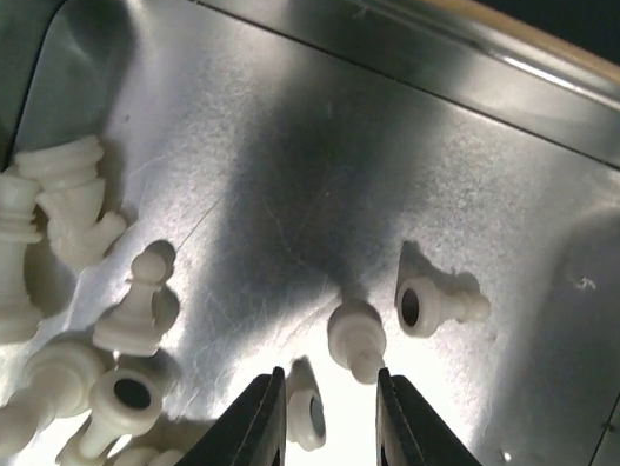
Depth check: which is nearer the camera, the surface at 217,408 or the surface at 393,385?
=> The surface at 393,385, by the look of it.
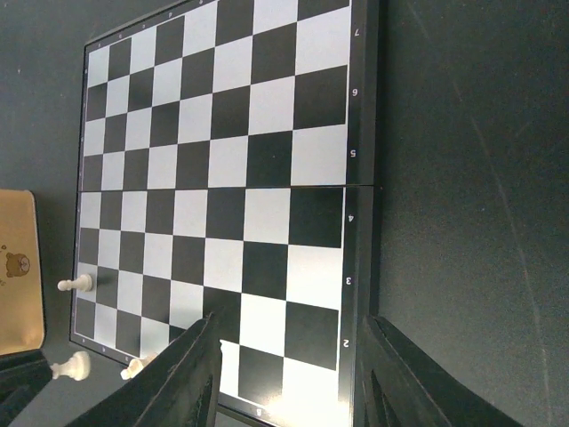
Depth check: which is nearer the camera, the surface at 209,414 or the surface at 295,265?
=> The surface at 209,414, by the look of it.
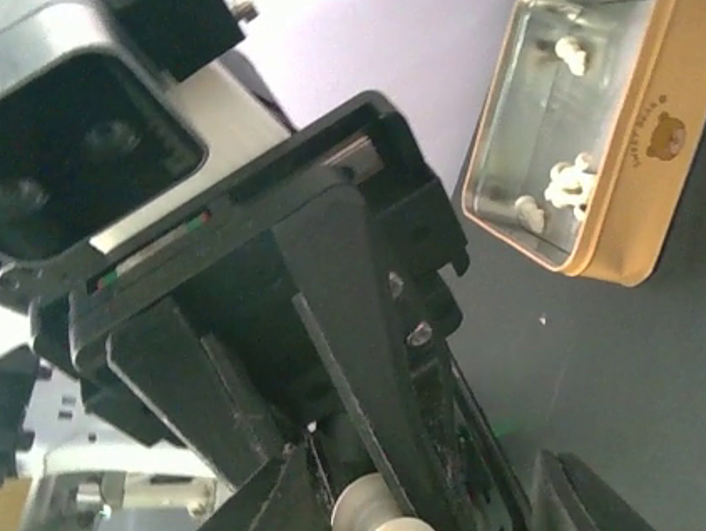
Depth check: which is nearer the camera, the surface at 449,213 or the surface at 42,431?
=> The surface at 449,213, by the look of it.
